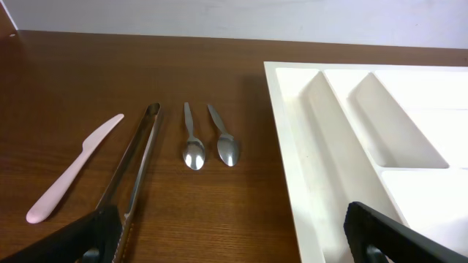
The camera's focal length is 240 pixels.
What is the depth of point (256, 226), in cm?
23.8
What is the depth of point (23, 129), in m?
0.327
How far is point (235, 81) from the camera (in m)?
0.436
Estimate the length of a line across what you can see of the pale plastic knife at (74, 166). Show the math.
Physical size ≈ 16.6 cm
Edge pixels: (31, 223), (115, 115)
Size in pixels = √((115 - 31)² + (223 - 115)²) = 137 px
